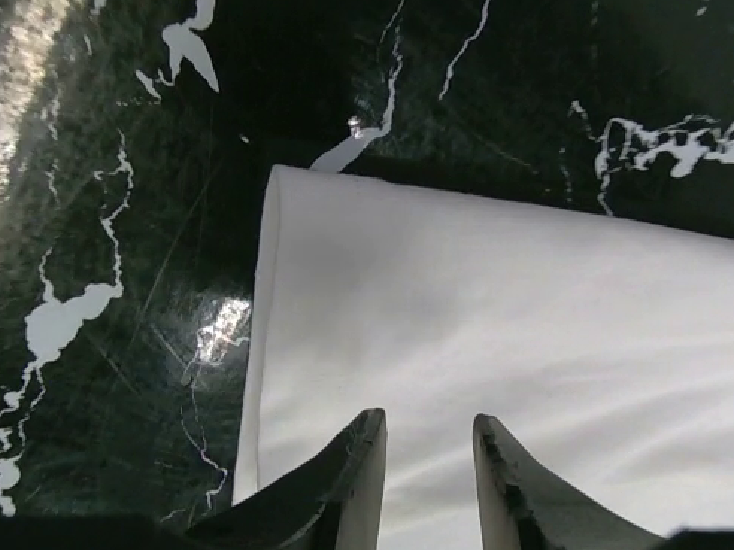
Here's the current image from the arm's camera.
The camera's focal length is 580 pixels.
In order to align with the white cloth located at (704, 380), should the arm translate left or right?
Answer:
Right
remaining fingertip advance to the white cloth located at (704, 380)?
Answer:
5.2 cm
